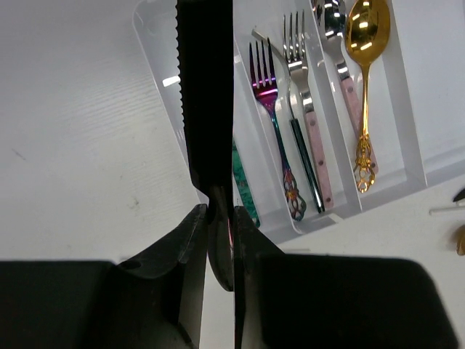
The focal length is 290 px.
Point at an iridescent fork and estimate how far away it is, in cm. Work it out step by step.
Location: (264, 86)
Edges: (255, 41), (295, 219)
Span in pixels = √((295 − 255)² + (219 − 41)²) = 182 px
Physical span ≈ 19.8 cm
Distance = focal length × physical span / span in pixels = 290 × 19.8 / 182 = 31.5 cm
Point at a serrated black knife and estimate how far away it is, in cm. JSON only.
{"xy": [205, 41], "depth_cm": 9.0}
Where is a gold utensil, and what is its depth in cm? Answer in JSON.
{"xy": [368, 21], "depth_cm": 28.1}
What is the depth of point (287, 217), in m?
0.338
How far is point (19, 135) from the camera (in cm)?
29.7
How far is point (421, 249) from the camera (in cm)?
37.0
